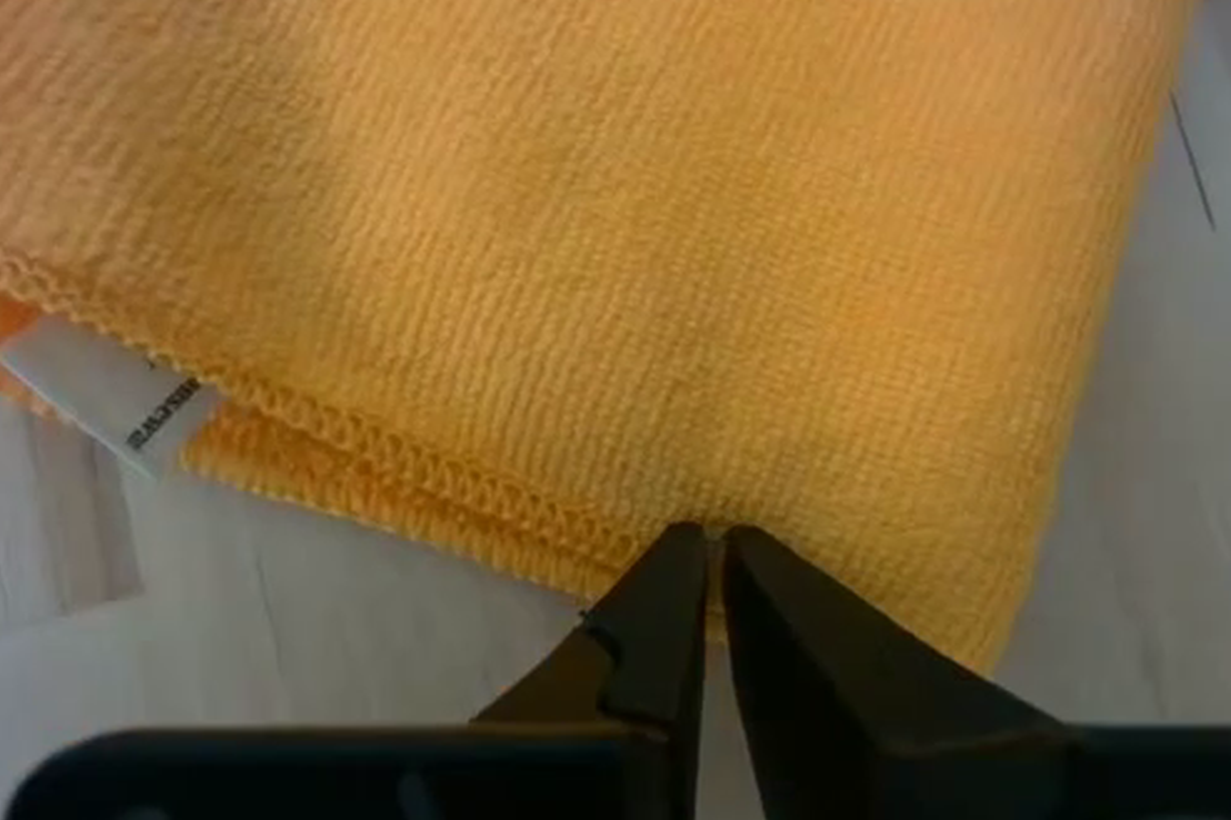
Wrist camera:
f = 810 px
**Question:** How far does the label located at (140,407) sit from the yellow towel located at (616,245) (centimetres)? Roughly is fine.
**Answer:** 6

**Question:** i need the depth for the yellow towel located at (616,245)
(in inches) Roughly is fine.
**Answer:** 4

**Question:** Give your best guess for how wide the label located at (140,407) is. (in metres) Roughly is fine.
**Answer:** 0.01

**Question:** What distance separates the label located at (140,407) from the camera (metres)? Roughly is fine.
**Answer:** 0.10

